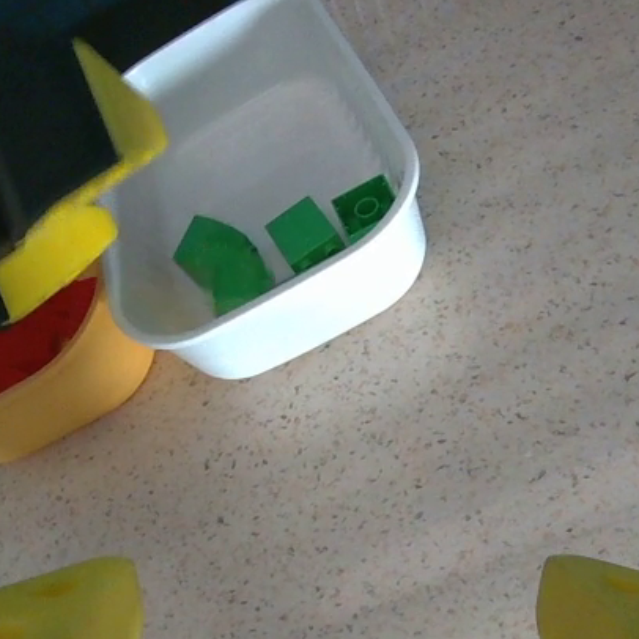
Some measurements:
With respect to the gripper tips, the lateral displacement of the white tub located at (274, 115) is 40 millimetres to the left.
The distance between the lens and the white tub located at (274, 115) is 426 millimetres.
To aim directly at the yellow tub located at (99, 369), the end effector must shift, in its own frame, down.
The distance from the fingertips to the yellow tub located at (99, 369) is 262 millimetres.
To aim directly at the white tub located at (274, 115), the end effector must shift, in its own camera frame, up.
